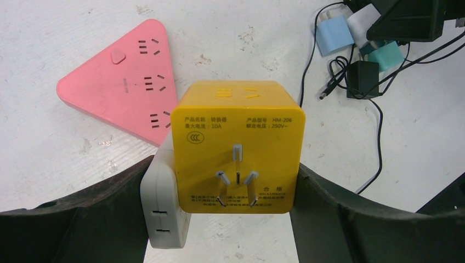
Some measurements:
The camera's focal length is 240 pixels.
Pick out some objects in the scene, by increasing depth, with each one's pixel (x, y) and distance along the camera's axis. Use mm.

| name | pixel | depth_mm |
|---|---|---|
| pink triangular power strip | [129, 85] | 253 |
| blue charger | [333, 34] | 319 |
| black power adapter | [362, 76] | 326 |
| teal charger | [390, 55] | 335 |

